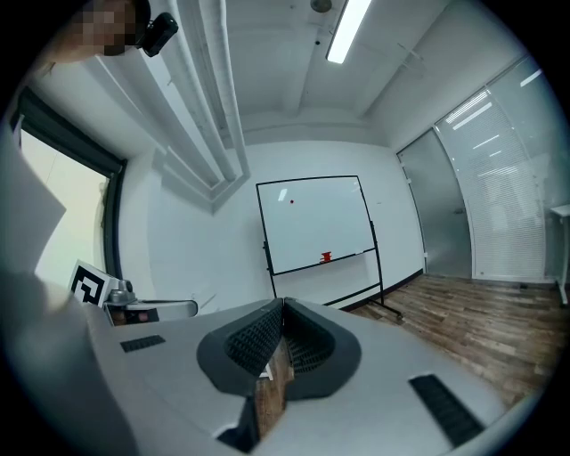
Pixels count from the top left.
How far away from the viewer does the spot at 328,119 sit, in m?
around 2.065 metres
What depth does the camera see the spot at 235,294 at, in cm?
around 142.8 centimetres
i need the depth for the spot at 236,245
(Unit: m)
around 1.503 metres
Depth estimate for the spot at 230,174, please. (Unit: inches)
around 57.0 inches
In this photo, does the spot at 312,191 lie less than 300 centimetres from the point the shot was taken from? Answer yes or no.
yes
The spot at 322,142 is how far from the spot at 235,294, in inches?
around 95.3 inches
